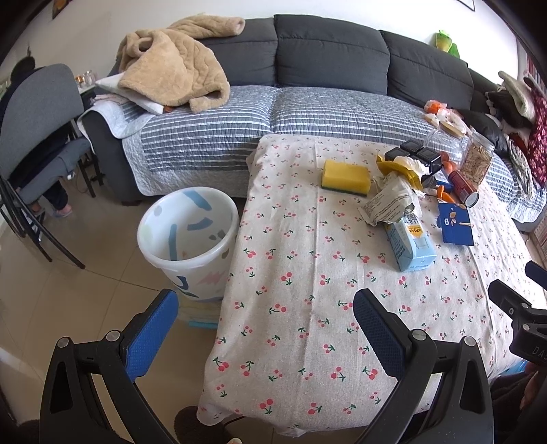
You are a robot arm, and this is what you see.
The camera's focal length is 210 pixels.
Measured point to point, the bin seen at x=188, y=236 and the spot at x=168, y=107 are 489 millimetres apart.
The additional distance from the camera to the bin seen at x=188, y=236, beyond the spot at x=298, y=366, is 293 millimetres.
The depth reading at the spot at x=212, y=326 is 381 millimetres.
